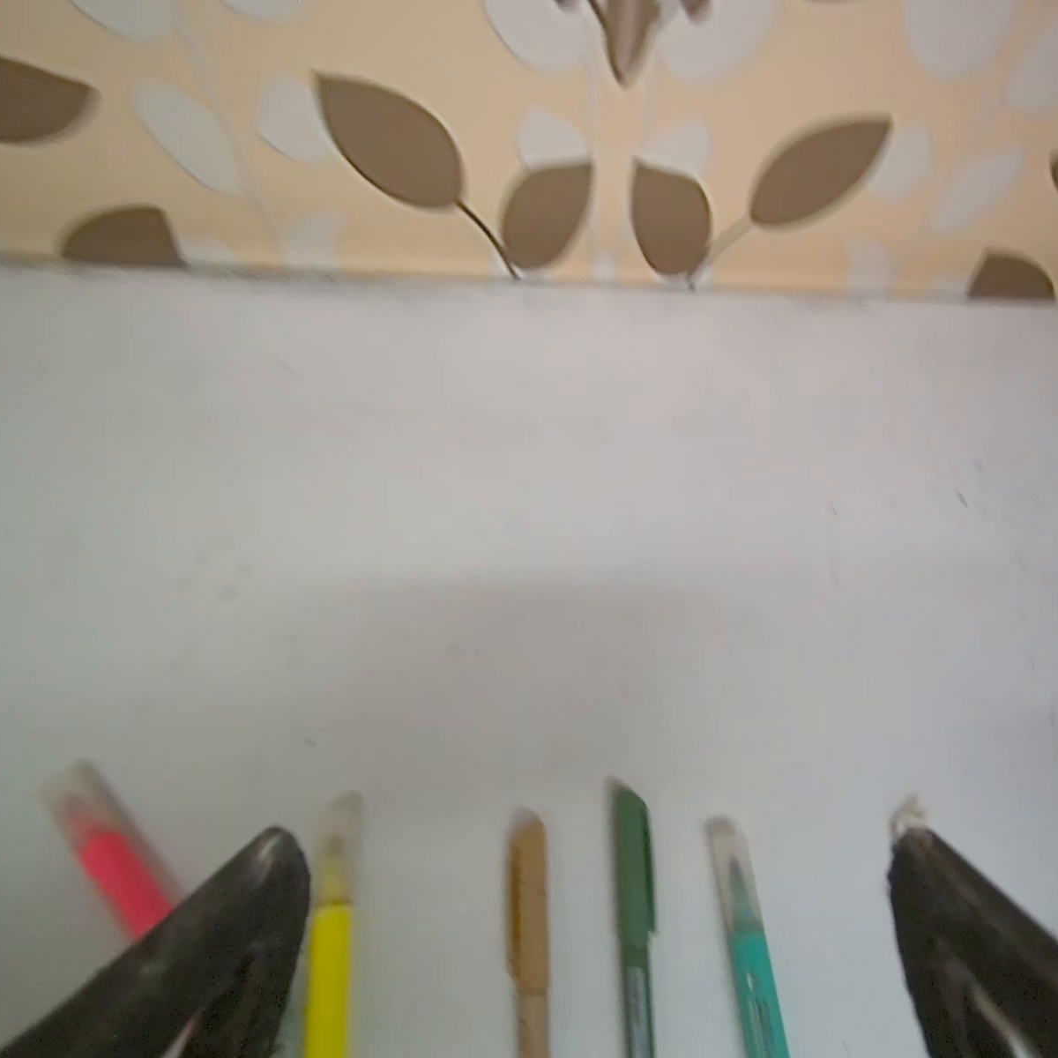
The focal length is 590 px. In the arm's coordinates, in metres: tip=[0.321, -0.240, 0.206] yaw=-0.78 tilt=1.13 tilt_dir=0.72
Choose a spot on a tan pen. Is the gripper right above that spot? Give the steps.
Tan pen: at (530, 916)
Spot straight below the gripper: (534, 951)
Error right in the image ≈ -0.002 m
Error up in the image ≈ 0.012 m
Image right, in the arm's axes = (cos(yaw), sin(yaw)) = (cos(-0.78), sin(-0.78)) = (0.711, -0.703)
Image up, in the arm's axes = (-sin(yaw), cos(yaw)) = (0.703, 0.711)
Move = error right × image right + error up × image up = -0.002 × (0.711, -0.703) + 0.012 × (0.703, 0.711) = (0.007, 0.010) m
Goal = tip + move = (0.321, -0.240) + (0.007, 0.010) = (0.328, -0.230) m
Distance to move = √(0.007² + 0.010²) = 0.012 m
Lined up (within 0.02 m)? 0.012 < 0.02, so yes
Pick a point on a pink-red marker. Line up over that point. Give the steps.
Pink-red marker: at (117, 865)
Spot straight below the gripper: (534, 951)
Error right in the image ≈ -0.177 m
Error up in the image ≈ 0.029 m
Image right, in the arm's axes = (cos(yaw), sin(yaw)) = (cos(-0.78), sin(-0.78)) = (0.711, -0.703)
Image up, in the arm's axes = (-sin(yaw), cos(yaw)) = (0.703, 0.711)
Move = error right × image right + error up × image up = -0.177 × (0.711, -0.703) + 0.029 × (0.703, 0.711) = (-0.105, 0.145) m
Goal = tip + move = (0.321, -0.240) + (-0.105, 0.145) = (0.216, -0.095) m
Distance to move = √((-0.105)² + 0.145²) = 0.179 m
Lined up before the move (within 0.02 m)? 0.179 ≥ 0.02, so no
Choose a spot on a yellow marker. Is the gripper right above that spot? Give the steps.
Yellow marker: at (330, 951)
Spot straight below the gripper: (534, 951)
Error right in the image ≈ -0.081 m
Error up in the image ≈ 0.000 m
Image right, in the arm's axes = (cos(yaw), sin(yaw)) = (cos(-0.78), sin(-0.78)) = (0.711, -0.703)
Image up, in the arm's axes = (-sin(yaw), cos(yaw)) = (0.703, 0.711)
Move = error right × image right + error up × image up = -0.081 × (0.711, -0.703) + 0.000 × (0.703, 0.711) = (-0.058, 0.057) m
Goal = tip + move = (0.321, -0.240) + (-0.058, 0.057) = (0.263, -0.183) m
Distance to move = √((-0.058)² + 0.057²) = 0.081 m
Lined up (within 0.02 m)? 0.081 ≥ 0.02, so no
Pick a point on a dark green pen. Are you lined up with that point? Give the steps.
Dark green pen: at (635, 878)
Spot straight below the gripper: (534, 951)
Error right in the image ≈ 0.043 m
Error up in the image ≈ 0.025 m
Image right, in the arm's axes = (cos(yaw), sin(yaw)) = (cos(-0.78), sin(-0.78)) = (0.711, -0.703)
Image up, in the arm's axes = (-sin(yaw), cos(yaw)) = (0.703, 0.711)
Move = error right × image right + error up × image up = 0.043 × (0.711, -0.703) + 0.025 × (0.703, 0.711) = (0.048, -0.012) m
Goal = tip + move = (0.321, -0.240) + (0.048, -0.012) = (0.369, -0.252) m
Distance to move = √(0.048² + (-0.012)²) = 0.049 m
Lined up (within 0.02 m)? 0.049 ≥ 0.02, so no
